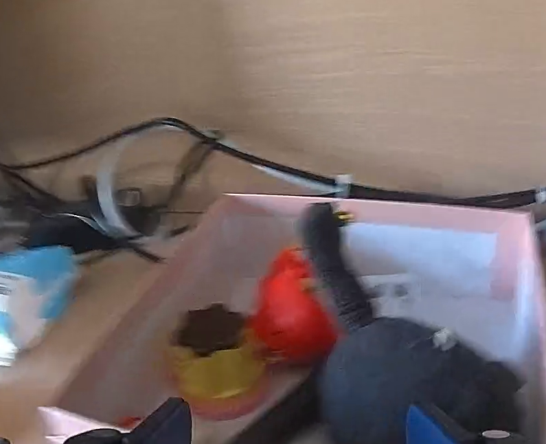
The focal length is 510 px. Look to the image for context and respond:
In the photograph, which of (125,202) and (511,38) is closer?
(511,38)

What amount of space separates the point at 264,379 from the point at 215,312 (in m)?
0.043

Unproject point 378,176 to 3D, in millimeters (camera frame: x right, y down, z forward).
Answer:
(84, -37, 402)

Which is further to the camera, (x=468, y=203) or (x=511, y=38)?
(x=468, y=203)

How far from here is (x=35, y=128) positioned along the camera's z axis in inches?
19.02

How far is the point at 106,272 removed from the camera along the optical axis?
1.334 feet

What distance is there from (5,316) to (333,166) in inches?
10.70

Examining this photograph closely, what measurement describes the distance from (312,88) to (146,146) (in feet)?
0.541

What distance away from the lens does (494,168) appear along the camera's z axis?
1.205 ft

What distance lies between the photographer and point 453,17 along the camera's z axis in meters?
0.330

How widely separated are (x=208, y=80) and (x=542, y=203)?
0.903ft

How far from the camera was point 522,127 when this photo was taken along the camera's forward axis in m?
0.347

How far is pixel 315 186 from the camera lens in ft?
1.284

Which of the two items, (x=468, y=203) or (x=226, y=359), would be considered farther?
(x=468, y=203)

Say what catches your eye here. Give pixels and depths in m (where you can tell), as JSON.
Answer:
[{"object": "red toy", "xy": [288, 311], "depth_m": 0.251}, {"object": "dark plush", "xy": [397, 373]}]

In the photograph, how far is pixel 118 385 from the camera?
8.71 inches

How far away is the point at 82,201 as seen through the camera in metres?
0.458

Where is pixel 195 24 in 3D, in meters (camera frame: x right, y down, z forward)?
(-0.063, -0.161, 0.392)
